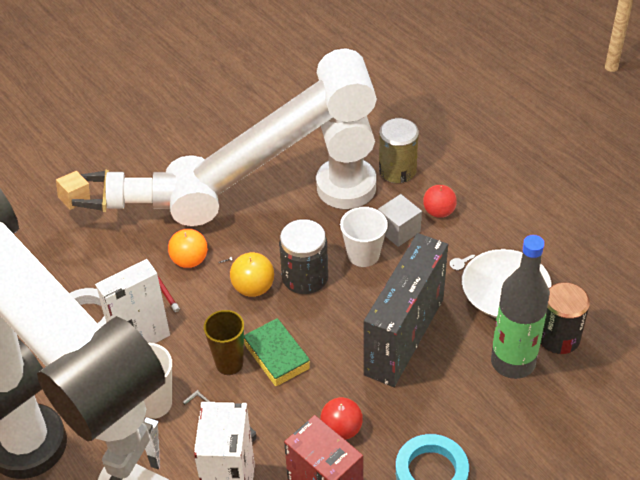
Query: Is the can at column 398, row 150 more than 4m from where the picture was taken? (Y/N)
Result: N
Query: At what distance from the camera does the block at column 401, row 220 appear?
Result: 2.03m
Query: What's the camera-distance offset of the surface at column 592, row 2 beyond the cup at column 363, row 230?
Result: 0.49m
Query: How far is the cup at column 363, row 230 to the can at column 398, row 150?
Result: 0.17m
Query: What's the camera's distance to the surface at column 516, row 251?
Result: 2.00m
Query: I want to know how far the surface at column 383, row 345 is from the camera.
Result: 1.79m
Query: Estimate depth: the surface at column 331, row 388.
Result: 1.86m
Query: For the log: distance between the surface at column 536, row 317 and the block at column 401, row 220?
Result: 0.38m
